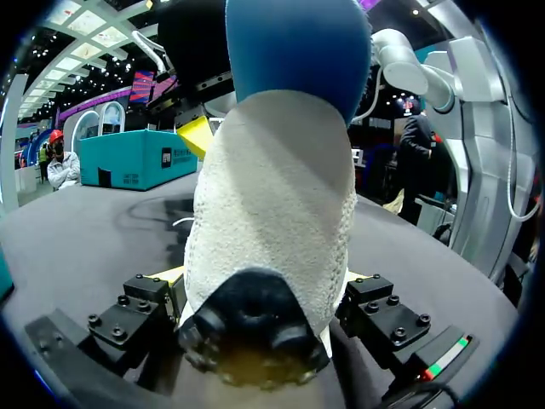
- Which would the camera see as farther away: the spot at (162, 198) or the spot at (408, 280)?
Options: the spot at (408, 280) | the spot at (162, 198)
- the spot at (162, 198)
- Let me know the depth of the spot at (281, 175).
Options: 57 mm | 27 mm
- 57 mm
- Camera distance of the spot at (126, 158)?
Options: 323 mm | 640 mm
- 323 mm
- How far off is the spot at (116, 236) from whoever took this picture?
Options: 84 mm | 162 mm
- 162 mm
- Estimate the camera's range to the spot at (392, 81).
Options: 618 mm | 1189 mm | 2286 mm | 321 mm
- 321 mm
